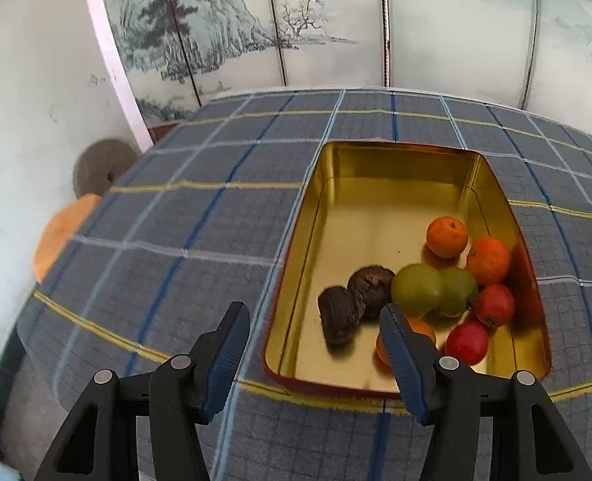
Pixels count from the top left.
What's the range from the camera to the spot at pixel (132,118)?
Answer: ~140.5cm
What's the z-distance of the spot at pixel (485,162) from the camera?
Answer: ~22.3cm
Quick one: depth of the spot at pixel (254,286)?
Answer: ~23.2cm
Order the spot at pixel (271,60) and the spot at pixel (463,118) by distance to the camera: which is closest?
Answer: the spot at pixel (463,118)
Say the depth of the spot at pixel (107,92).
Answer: ~119.5cm
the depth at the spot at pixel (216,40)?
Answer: ~97.7cm
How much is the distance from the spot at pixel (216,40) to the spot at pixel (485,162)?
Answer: ~124.2cm
